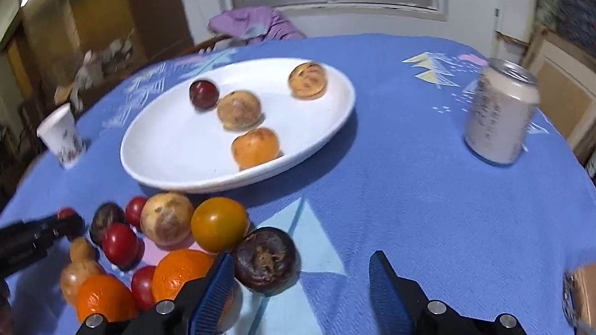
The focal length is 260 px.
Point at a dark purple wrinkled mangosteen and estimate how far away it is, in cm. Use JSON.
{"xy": [266, 259], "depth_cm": 14.6}
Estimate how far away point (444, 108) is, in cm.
27.6
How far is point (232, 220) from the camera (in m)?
0.156
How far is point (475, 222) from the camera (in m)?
0.166
